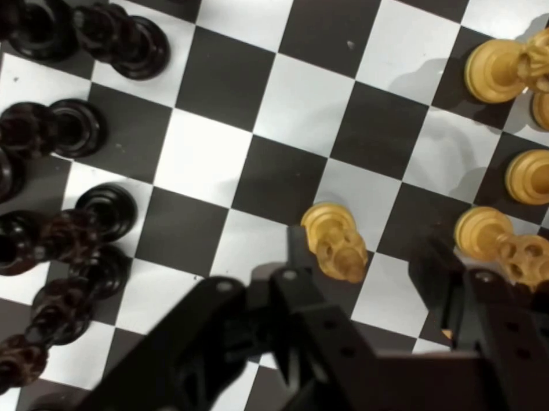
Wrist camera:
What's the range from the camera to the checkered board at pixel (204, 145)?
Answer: The checkered board at pixel (204, 145) sits 21 cm from the camera.
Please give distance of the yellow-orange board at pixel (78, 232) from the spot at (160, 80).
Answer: This photo doesn't show any yellow-orange board.
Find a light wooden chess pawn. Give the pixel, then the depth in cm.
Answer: (330, 230), 18 cm
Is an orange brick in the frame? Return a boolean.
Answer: false
